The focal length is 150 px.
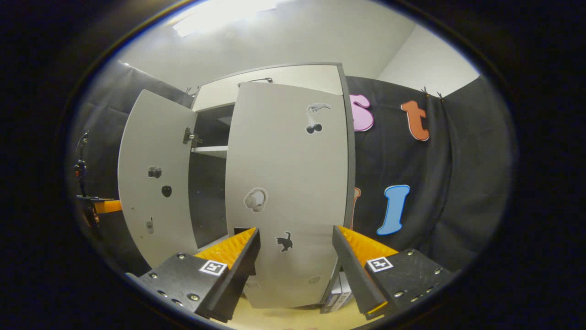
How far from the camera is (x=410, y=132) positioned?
586 mm

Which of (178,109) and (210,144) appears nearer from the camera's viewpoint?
(178,109)

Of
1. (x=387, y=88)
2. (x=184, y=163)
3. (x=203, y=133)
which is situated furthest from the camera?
(x=387, y=88)

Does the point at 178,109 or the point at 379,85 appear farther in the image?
the point at 379,85

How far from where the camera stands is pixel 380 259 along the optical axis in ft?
0.22

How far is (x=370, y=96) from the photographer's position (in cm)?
63.7

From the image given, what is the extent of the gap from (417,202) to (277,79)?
93.9 centimetres

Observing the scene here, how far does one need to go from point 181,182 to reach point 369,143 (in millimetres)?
812

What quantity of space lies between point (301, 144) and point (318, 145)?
0.04 meters

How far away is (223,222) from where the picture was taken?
649 mm

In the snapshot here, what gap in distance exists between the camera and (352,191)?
0.33 m

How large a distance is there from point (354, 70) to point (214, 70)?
6.603 ft

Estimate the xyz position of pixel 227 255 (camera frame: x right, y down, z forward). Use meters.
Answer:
(-0.052, 0.077, 0.088)

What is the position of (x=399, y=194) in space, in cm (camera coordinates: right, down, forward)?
(55.1, 15.1, 61.2)

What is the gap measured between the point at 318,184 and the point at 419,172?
2.223ft

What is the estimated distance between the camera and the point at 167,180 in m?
0.34

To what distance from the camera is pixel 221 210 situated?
2.113 feet

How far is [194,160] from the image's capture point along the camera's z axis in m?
0.47

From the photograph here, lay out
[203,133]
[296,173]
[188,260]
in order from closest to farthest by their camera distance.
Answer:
[188,260], [296,173], [203,133]

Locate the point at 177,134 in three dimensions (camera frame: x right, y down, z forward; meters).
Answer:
(-0.383, -0.127, 0.364)

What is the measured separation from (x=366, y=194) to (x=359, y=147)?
0.861 feet

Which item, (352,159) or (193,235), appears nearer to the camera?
(352,159)

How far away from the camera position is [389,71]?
1322 mm
